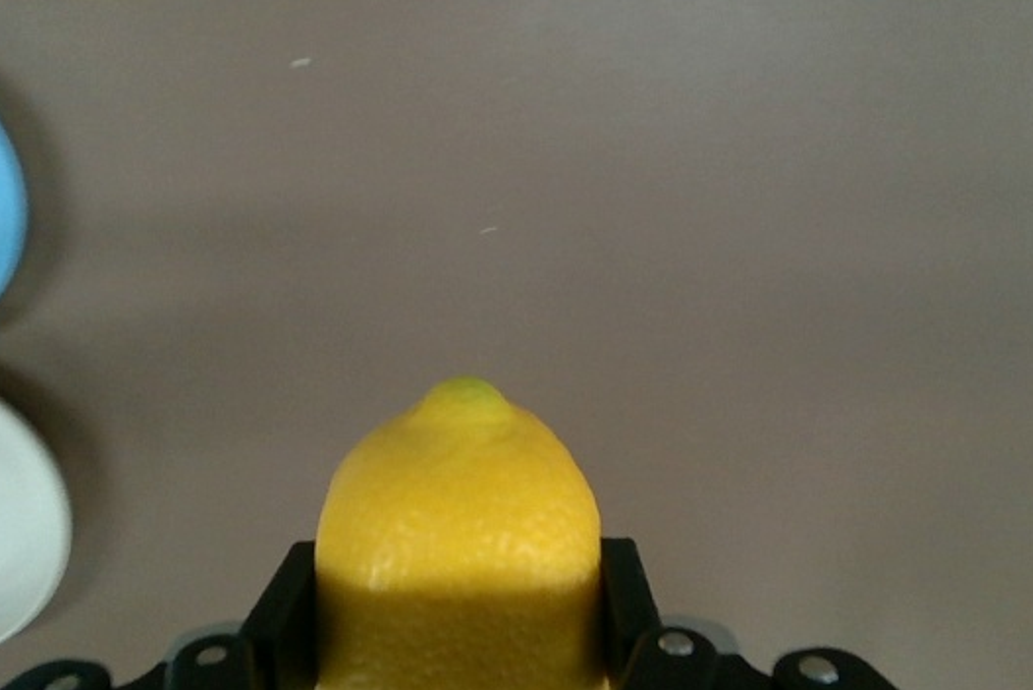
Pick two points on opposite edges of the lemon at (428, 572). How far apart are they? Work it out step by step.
True size ≈ 5.3 cm
Endpoints: (316, 574), (597, 569)
Size in pixels = √((597 − 316)² + (574 − 569)²) = 281 px
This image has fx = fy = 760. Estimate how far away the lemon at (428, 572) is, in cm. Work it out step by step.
Depth = focal length × true size ÷ size in pixels = 760 × 5.3 ÷ 281 = 14.3 cm
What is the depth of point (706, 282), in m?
0.54
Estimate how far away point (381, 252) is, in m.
0.51
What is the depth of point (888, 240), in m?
0.54
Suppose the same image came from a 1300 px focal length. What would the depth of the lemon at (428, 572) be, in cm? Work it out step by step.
Depth = focal length × true size ÷ size in pixels = 1300 × 5.3 ÷ 281 = 24.5 cm
